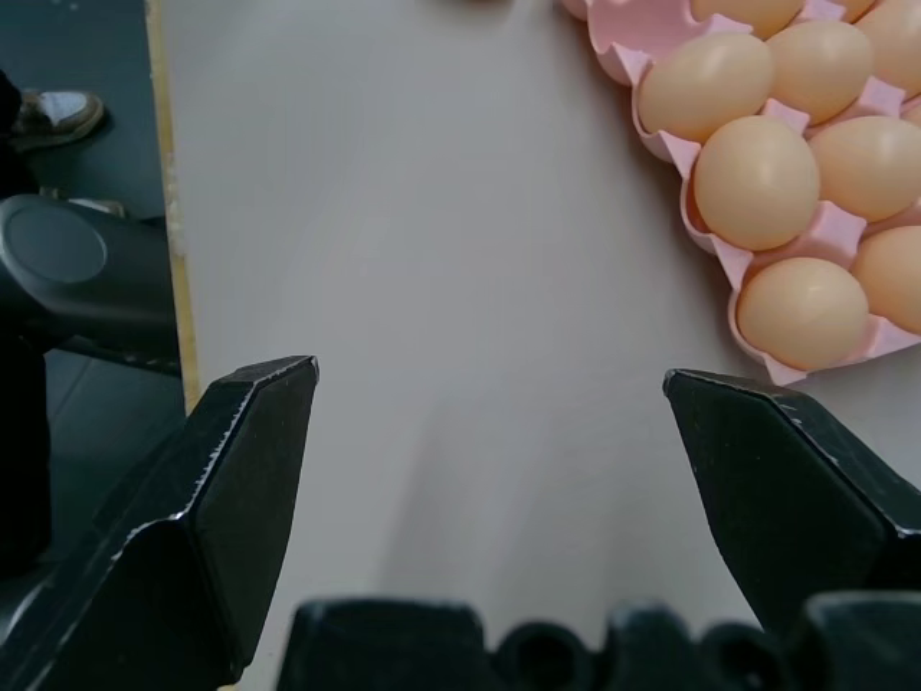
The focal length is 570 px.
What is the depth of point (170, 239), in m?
0.231
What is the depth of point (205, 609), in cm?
6.1
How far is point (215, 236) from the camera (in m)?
0.233
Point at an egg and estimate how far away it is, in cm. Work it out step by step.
Position in the image: (800, 313)
Opposite edges: (780, 360), (829, 262)
Apparent span = sqrt((829 - 780)^2 + (360 - 262)^2) = 110 px
True span ≈ 3.7 cm
Distance = focal length * true span / apparent span = 570 * 3.7 / 110 = 19.2 cm
